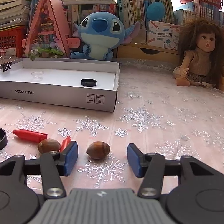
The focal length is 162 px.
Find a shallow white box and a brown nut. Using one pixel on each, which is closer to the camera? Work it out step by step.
Shallow white box: at (52, 94), depth ≈ 24.2 cm
Brown nut: at (98, 149), depth ≈ 15.5 cm
Depths: 15.5 < 24.2
Closer to the camera: brown nut
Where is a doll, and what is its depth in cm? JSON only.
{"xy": [203, 55], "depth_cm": 41.6}
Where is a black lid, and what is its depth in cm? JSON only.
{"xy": [89, 82], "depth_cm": 34.6}
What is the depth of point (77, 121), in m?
0.218
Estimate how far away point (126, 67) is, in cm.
52.4
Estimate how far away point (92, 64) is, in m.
0.438
